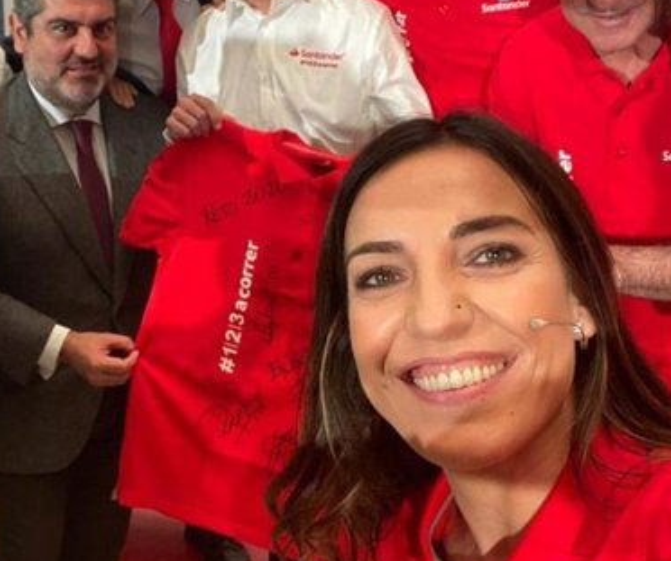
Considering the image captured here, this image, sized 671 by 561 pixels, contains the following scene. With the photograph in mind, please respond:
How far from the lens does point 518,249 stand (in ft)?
2.82

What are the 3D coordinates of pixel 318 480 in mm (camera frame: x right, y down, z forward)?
(-21, 244, 1099)

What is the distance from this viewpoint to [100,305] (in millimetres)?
1852

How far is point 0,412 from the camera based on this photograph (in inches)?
72.4

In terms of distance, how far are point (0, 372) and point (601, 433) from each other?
1.35m

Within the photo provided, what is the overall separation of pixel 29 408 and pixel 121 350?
235 millimetres

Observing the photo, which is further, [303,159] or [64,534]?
[64,534]

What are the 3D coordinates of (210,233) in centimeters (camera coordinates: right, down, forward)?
(-24, -9, 173)

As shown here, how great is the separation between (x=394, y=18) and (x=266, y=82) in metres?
0.29

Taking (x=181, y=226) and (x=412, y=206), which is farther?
(x=181, y=226)

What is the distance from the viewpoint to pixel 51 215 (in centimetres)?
176

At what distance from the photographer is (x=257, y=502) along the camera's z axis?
1.75m

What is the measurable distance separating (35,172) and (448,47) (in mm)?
844

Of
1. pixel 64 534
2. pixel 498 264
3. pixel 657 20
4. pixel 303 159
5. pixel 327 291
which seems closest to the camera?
pixel 498 264

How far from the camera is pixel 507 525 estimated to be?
0.90 m

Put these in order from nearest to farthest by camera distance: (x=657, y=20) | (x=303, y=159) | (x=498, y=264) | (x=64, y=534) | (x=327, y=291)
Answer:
1. (x=498, y=264)
2. (x=327, y=291)
3. (x=657, y=20)
4. (x=303, y=159)
5. (x=64, y=534)

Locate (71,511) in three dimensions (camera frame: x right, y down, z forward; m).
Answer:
(-0.60, 0.52, 2.04)

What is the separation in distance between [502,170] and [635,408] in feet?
0.92

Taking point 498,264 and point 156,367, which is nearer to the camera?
point 498,264

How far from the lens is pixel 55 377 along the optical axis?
1821 mm

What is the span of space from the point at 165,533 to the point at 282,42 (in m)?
1.43

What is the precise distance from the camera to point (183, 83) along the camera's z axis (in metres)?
1.94

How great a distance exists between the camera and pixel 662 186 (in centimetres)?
140
